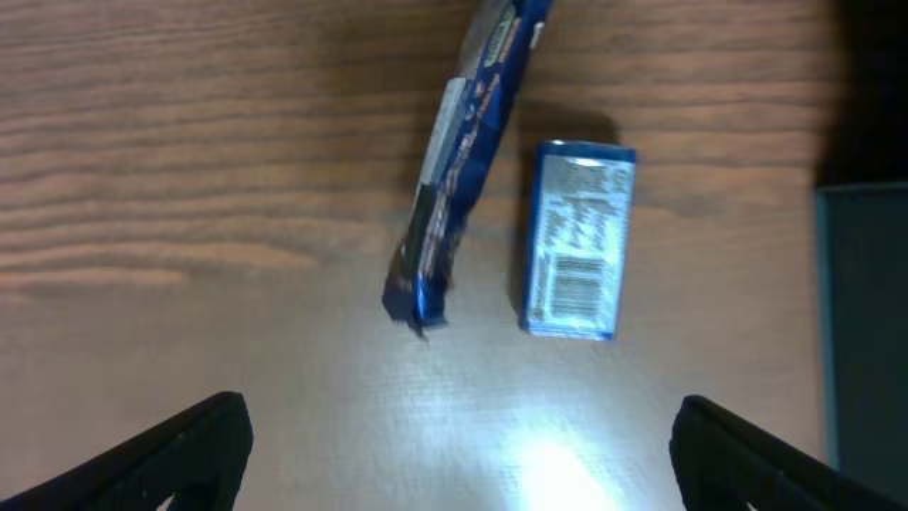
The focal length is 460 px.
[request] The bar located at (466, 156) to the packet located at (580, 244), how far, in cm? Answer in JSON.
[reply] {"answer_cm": 5.7}
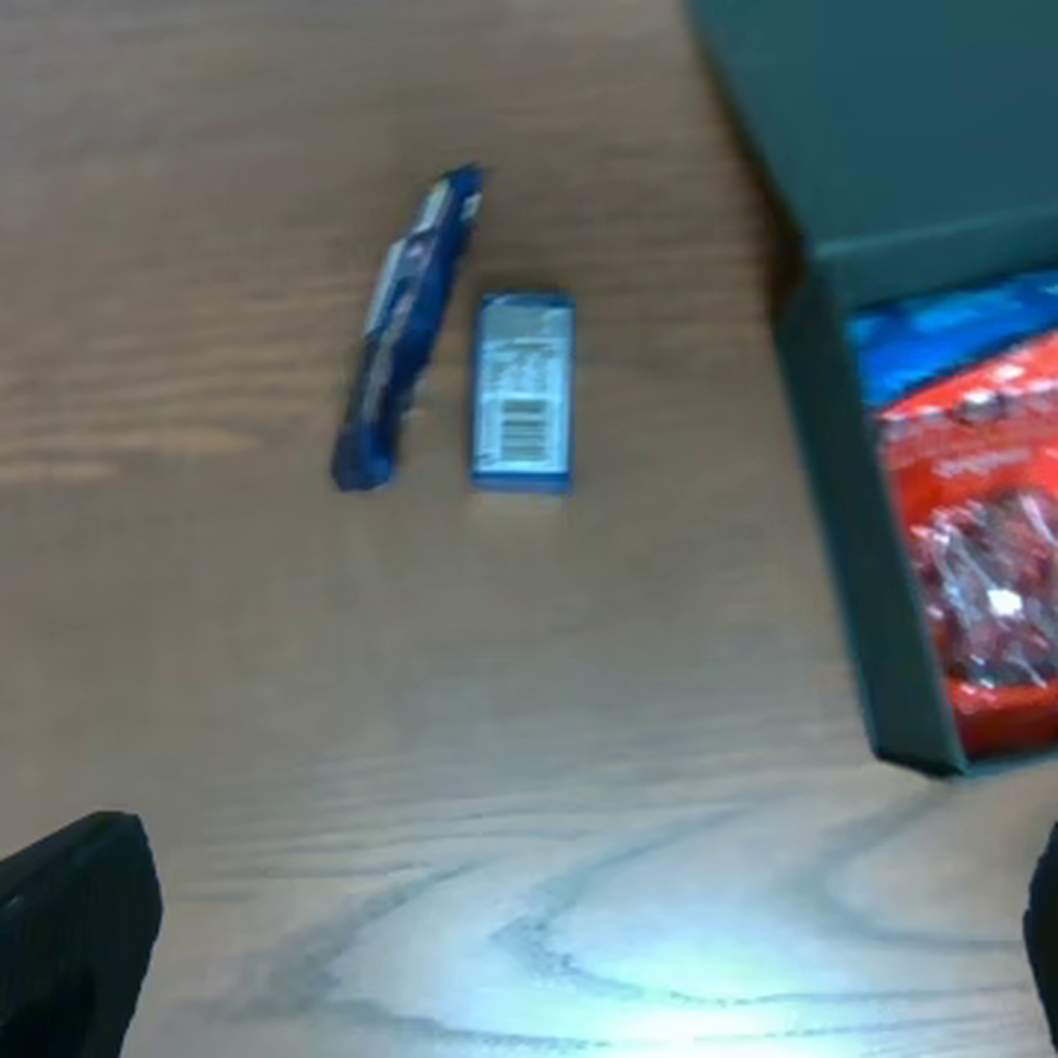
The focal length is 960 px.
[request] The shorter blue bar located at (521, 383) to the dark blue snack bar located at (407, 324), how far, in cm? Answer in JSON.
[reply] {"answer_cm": 5.2}
